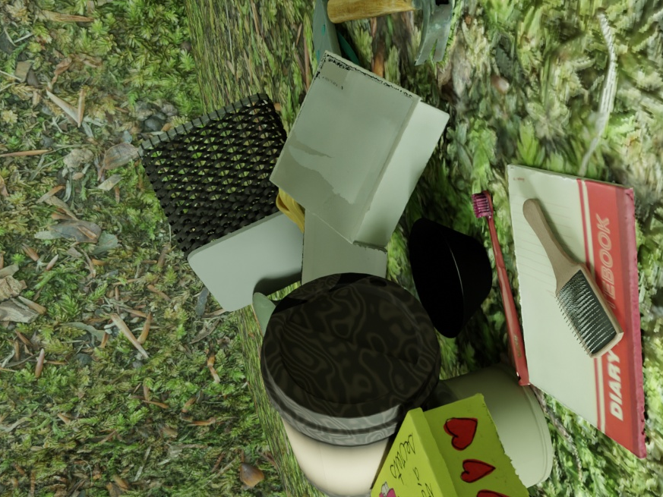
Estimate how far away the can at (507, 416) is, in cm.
70.2
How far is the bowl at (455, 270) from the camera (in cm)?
70.7
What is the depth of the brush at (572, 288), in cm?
54.1
